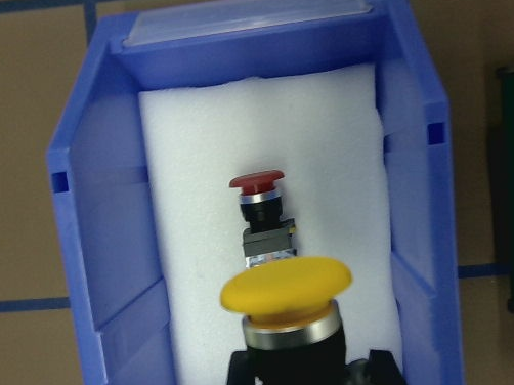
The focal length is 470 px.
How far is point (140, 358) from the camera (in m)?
0.310
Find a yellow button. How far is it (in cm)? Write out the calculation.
Position in the image: (297, 287)
Opposite edges: (222, 304), (350, 276)
Apparent span = √((350 − 222)² + (304 − 276)²) = 131 px
Actual span ≈ 4.0 cm
Depth = focal length × actual span ÷ apparent span = 470 × 4.0 ÷ 131 = 14.4 cm
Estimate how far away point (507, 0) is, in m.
0.352
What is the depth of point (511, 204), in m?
0.307
